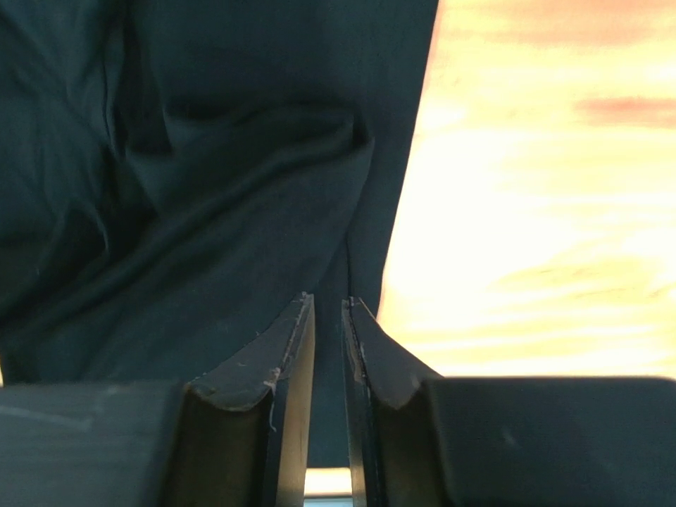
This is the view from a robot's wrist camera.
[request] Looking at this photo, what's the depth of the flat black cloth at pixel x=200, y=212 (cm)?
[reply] 26.4 centimeters
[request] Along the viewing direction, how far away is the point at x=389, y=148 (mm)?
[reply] 251 millimeters
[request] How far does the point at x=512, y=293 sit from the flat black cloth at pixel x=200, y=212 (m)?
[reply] 0.193 meters
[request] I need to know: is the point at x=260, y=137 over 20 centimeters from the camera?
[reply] yes
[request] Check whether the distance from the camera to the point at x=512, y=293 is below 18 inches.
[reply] yes
